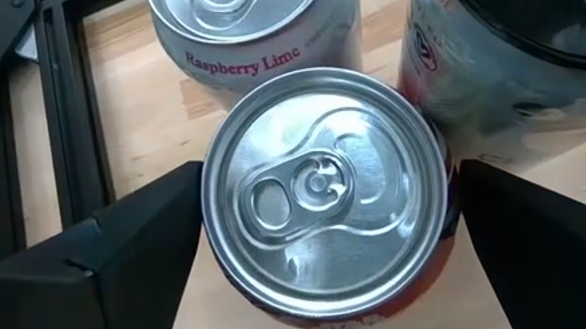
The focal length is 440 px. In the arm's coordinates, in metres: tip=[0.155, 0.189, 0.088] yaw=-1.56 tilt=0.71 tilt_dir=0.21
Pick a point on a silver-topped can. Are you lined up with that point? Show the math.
Silver-topped can: pixel (323, 190)
Spot straight below the gripper: (337, 181)
Error right in the picture ≈ -0.002 m
Error up in the picture ≈ -0.005 m
Picture right, in the arm's axes = (cos(yaw), sin(yaw)) = (cos(-1.56), sin(-1.56)) = (0.011, -1.000)
Picture up, in the arm's axes = (-sin(yaw), cos(yaw)) = (1.000, 0.011)
Move = error right × picture right + error up × picture up = -0.002 × (0.011, -1.000) + (-0.005) × (1.000, 0.011) = (-0.005, 0.002) m
Target = tip + move = (0.155, 0.189) + (-0.005, 0.002) = (0.150, 0.191) m
Distance to move = √((-0.005)² + 0.002²) = 0.005 m
Lined up (within 0.02 m)? 0.005 < 0.02, so yes
